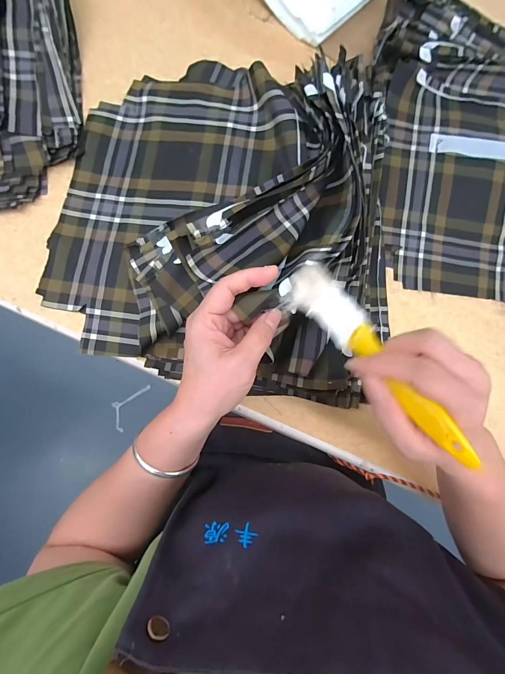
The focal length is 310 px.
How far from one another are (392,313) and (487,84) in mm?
337

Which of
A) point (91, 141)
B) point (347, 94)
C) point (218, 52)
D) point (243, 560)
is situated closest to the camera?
point (243, 560)

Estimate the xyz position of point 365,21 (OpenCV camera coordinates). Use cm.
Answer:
(16.2, -45.1, 44.6)

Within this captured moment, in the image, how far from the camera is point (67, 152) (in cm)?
36.9

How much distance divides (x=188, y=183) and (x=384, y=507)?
39.6 centimetres

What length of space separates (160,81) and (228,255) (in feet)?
0.894

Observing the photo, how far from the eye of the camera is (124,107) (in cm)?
39.5

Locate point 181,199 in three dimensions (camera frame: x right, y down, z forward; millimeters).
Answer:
(-83, -160, 363)

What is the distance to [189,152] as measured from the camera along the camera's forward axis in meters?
0.374

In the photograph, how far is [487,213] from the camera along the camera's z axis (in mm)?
417

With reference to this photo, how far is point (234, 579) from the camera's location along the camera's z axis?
0.195m

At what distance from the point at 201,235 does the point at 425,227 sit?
306mm

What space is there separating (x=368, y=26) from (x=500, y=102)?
21.2 centimetres

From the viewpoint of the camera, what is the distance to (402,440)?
211mm

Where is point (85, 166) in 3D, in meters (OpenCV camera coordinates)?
(-0.200, -0.205, 0.374)

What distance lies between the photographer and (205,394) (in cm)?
23.8

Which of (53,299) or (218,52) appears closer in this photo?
(53,299)

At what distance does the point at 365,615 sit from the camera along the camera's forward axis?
17.9 cm

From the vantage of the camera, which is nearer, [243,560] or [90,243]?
[243,560]

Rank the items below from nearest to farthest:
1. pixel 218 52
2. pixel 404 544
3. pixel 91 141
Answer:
pixel 404 544 < pixel 91 141 < pixel 218 52

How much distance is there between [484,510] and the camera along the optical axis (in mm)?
245

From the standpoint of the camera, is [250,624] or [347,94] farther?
[347,94]

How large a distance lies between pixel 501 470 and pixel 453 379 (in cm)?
11.6
